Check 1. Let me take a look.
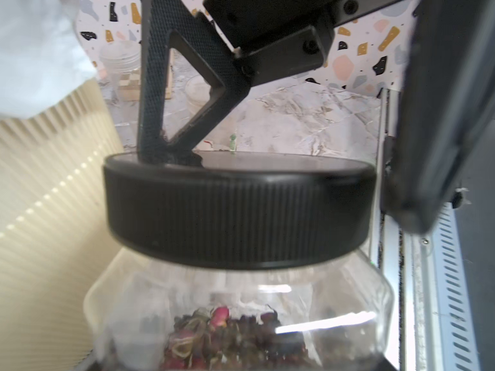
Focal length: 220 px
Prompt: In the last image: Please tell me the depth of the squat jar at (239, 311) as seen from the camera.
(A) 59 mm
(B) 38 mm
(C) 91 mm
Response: (A)

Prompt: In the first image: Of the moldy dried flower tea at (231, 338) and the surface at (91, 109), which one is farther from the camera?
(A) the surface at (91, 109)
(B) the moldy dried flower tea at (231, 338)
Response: (A)

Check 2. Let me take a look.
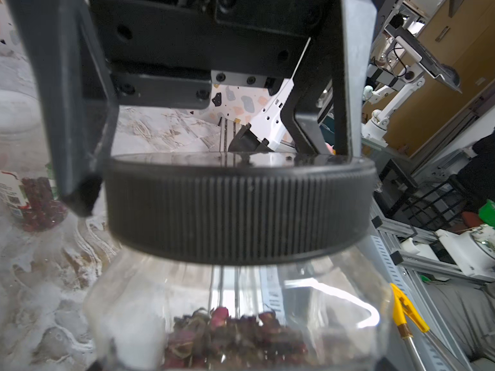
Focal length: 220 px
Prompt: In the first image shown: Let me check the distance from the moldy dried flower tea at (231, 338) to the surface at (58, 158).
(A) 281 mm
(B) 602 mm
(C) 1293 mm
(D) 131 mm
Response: (D)

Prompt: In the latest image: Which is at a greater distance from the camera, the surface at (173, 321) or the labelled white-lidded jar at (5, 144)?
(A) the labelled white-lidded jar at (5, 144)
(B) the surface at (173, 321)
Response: (A)

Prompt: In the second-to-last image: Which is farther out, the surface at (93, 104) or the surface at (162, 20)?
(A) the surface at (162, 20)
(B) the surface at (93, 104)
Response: (B)

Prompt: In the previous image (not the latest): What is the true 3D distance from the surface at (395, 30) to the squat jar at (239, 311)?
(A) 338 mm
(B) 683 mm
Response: (B)

